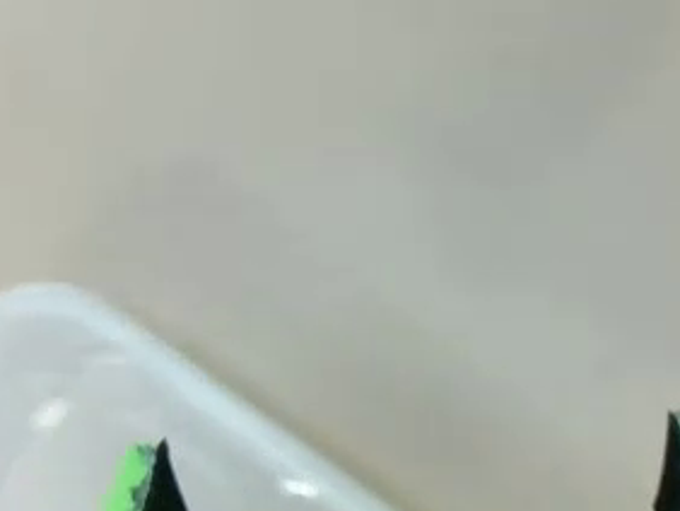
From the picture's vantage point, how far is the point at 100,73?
0.432 meters

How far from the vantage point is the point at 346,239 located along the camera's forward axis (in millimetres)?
418

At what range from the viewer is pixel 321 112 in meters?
0.425

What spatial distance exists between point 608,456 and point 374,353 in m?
0.124

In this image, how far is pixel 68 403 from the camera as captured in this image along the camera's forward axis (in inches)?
16.35

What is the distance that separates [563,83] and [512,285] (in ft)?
0.346

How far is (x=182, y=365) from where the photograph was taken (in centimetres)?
41.6

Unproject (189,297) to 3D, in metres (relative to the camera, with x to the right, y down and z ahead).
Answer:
(-0.073, 0.020, 0.419)

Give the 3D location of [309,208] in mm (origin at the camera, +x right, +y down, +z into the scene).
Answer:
(-15, -23, 421)

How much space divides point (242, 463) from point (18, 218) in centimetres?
16.7

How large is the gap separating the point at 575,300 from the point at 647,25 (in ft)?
0.491

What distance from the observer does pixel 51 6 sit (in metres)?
0.438

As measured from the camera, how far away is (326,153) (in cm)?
42.3

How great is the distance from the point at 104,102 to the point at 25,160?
51mm

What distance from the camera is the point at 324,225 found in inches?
16.52

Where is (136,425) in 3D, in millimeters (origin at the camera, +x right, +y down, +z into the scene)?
(-100, 82, 413)

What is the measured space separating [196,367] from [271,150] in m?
0.111

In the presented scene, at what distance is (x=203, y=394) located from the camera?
1.357 feet
